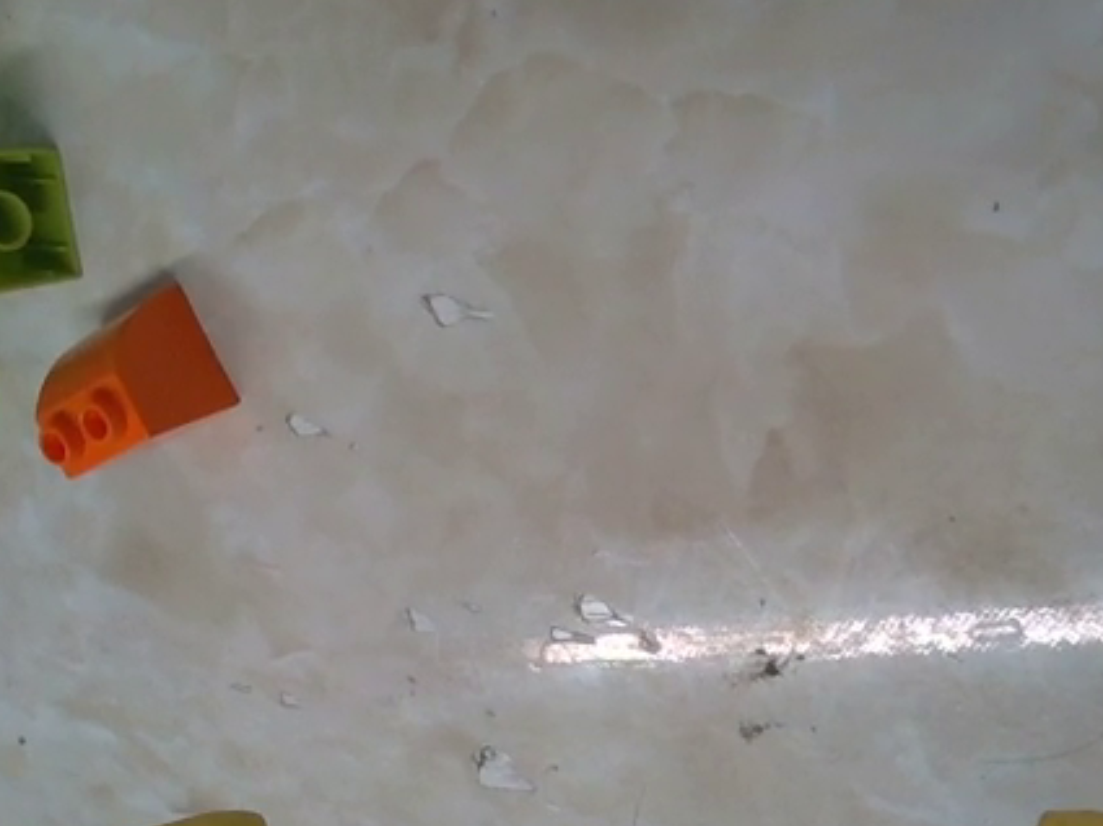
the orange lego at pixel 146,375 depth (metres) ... 0.227
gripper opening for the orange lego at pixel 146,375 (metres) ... 0.042
